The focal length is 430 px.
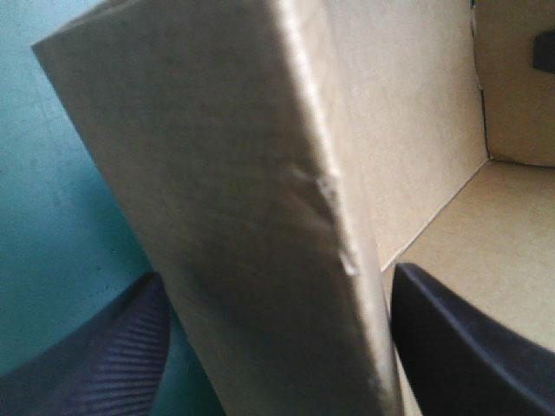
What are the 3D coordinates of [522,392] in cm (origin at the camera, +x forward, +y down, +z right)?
(6.1, 2.9, 3.5)

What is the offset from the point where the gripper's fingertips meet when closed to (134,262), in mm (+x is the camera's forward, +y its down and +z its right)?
(155, 17, -91)

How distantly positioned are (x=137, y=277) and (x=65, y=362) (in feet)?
0.686

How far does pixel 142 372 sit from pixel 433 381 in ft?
0.212

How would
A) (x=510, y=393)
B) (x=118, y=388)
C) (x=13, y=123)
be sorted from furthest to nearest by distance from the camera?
(x=13, y=123), (x=118, y=388), (x=510, y=393)

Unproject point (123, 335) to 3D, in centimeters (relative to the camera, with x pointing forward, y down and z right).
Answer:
(8.8, 3.1, -3.1)

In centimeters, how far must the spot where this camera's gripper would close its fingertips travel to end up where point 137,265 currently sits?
18.0

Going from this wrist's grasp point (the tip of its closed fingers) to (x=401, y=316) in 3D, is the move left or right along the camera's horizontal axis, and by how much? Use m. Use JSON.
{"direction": "right", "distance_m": 0.031}

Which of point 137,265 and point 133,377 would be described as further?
point 137,265

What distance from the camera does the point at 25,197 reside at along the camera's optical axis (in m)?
0.251

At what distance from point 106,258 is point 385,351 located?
21.2 centimetres

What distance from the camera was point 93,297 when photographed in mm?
263

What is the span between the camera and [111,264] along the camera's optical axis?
0.269m

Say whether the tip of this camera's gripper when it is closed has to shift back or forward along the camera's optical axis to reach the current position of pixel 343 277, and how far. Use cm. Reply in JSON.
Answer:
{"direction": "back", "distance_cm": 3.0}

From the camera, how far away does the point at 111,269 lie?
10.57 inches

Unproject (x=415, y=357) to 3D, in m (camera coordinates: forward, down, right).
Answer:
(0.103, 0.041, 0.034)

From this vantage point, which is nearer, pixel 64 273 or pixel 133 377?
pixel 133 377

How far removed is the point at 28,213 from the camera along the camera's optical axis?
0.823 ft

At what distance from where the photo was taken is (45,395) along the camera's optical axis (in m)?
0.064

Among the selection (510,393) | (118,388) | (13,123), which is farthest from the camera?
(13,123)

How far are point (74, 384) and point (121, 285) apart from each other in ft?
0.704

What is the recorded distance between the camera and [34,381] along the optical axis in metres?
0.069

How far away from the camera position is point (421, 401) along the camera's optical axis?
0.100 metres

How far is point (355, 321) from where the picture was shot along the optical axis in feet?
0.310

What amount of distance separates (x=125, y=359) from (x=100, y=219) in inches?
7.69

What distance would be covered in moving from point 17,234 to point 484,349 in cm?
25.2

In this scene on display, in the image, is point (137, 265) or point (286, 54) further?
point (137, 265)
